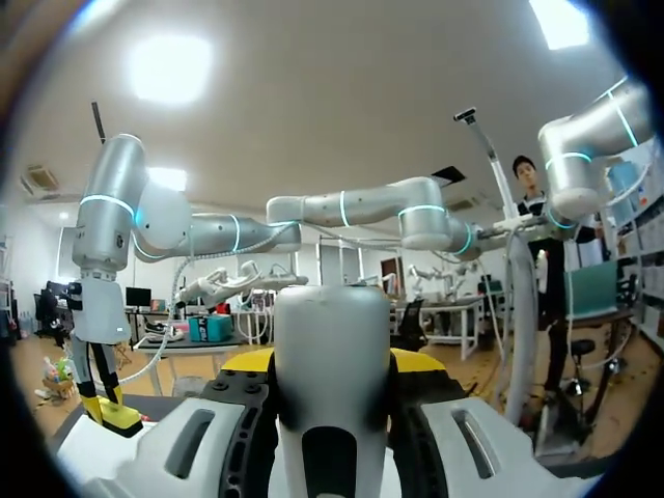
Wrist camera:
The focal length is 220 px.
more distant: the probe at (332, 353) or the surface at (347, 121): The surface at (347, 121)
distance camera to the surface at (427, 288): 393 cm
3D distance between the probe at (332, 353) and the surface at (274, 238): 52 cm
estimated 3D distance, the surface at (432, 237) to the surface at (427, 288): 381 cm
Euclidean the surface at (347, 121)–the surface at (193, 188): 248 cm
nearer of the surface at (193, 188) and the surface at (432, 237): The surface at (432, 237)
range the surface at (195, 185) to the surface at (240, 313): 288 cm
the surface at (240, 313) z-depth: 438 cm
